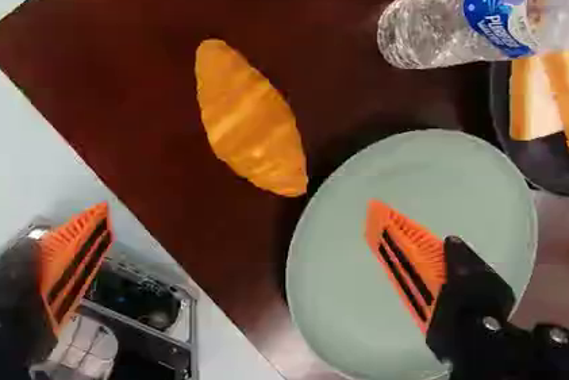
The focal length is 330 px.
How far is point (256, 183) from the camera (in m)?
0.265
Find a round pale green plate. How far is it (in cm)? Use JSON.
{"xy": [469, 199], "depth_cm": 31.5}
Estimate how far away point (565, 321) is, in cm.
36.7
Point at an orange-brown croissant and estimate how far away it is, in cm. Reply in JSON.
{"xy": [250, 119], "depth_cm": 23.6}
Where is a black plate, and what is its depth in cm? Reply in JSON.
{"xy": [549, 164], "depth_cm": 32.2}
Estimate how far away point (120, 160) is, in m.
0.272
